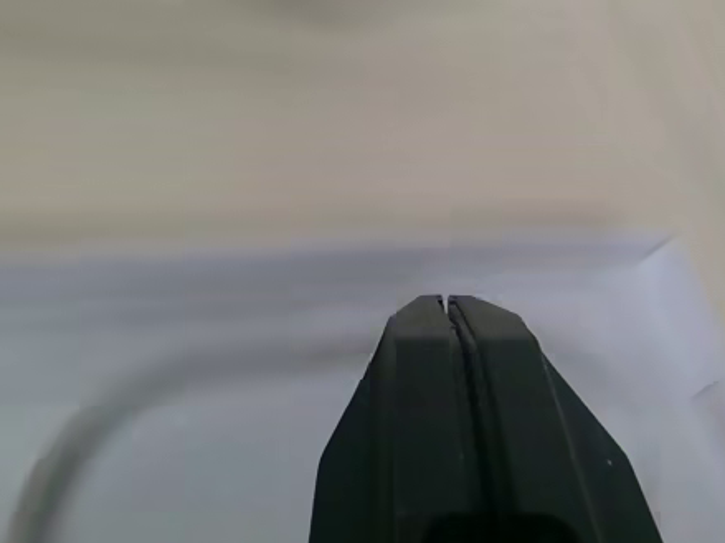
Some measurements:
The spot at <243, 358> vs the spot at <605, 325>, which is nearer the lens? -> the spot at <243, 358>
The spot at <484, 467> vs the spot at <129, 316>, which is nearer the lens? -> the spot at <484, 467>
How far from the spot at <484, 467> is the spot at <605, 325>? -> around 0.141 meters
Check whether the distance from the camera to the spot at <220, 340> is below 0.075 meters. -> nope
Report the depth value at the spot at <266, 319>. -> around 0.145 meters
